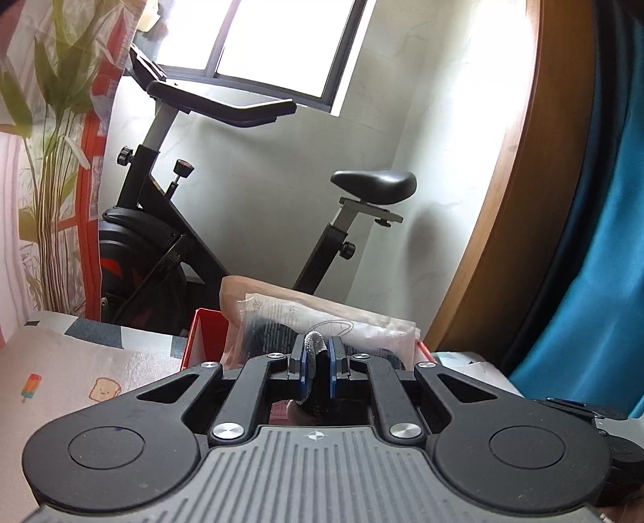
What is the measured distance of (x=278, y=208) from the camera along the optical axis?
107.2cm

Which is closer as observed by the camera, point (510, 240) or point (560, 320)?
point (560, 320)

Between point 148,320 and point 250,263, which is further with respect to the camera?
point 250,263

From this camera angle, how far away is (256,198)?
1041 millimetres

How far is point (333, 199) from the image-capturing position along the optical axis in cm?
110.6

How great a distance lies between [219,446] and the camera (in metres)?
0.055

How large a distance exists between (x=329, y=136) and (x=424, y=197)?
408 mm

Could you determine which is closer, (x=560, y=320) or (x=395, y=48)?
(x=560, y=320)

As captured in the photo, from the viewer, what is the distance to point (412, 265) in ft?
2.918

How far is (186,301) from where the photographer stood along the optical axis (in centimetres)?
83.3

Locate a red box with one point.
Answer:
[200,341]

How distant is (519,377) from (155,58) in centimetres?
161.1

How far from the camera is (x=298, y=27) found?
923 millimetres

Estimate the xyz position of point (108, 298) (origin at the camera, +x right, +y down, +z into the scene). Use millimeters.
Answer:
(-624, 82, 744)

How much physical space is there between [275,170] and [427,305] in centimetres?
67.5

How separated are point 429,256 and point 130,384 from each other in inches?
30.61

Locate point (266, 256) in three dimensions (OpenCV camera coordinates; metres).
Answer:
(-0.191, -0.058, 1.133)

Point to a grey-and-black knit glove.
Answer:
[315, 341]

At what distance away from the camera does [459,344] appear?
713 millimetres
